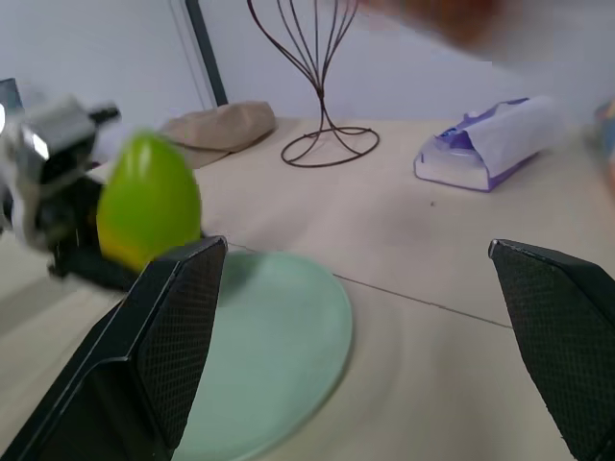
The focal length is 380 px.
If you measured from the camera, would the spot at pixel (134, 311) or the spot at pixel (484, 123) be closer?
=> the spot at pixel (134, 311)
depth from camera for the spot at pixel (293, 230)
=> 42.0 cm
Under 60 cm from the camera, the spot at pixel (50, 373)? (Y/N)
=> Y
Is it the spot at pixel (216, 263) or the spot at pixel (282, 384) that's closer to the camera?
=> the spot at pixel (216, 263)
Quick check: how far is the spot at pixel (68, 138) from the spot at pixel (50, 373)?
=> 19.7 cm
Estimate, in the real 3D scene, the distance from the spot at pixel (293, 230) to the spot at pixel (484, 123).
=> 23.6 cm
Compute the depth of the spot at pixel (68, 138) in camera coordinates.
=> 21.8 cm
